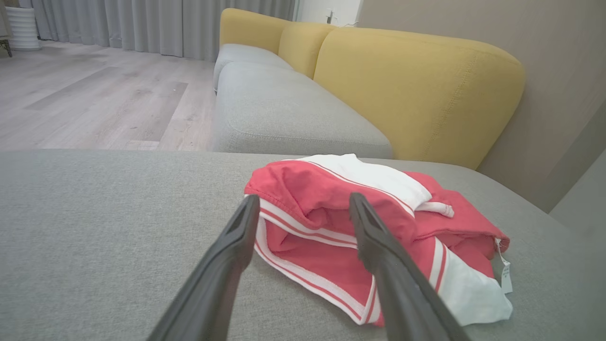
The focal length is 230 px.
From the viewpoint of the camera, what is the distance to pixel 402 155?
0.800 m

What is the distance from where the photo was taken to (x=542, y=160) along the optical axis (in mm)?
680

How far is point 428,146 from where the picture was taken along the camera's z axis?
28.85 inches

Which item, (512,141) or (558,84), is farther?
(512,141)

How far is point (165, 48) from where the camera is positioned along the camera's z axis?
9.956 ft

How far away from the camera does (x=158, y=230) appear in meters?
0.231

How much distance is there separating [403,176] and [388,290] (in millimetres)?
220

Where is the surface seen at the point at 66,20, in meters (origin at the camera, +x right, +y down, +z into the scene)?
(-2.864, -1.945, 2.576)

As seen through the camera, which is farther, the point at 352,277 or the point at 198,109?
the point at 198,109

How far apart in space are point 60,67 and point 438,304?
287.6cm

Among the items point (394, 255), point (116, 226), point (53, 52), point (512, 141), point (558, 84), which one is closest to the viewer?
point (394, 255)

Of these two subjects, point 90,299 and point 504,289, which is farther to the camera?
point 504,289

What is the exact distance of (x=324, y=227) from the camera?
233 mm

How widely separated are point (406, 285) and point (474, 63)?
2.611ft

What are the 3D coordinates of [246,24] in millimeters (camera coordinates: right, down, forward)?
(-595, -1649, 2406)

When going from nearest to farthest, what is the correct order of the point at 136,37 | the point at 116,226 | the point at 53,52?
the point at 116,226 → the point at 53,52 → the point at 136,37

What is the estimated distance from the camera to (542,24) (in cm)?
66.7

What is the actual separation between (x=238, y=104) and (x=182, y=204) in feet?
1.752

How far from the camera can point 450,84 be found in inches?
25.75

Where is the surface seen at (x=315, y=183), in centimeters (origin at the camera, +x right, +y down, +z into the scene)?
(1.1, 0.2, 20.9)

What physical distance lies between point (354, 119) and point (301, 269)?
71.5 centimetres

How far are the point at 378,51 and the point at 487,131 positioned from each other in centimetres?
52.8

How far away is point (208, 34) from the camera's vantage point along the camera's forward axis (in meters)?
3.107
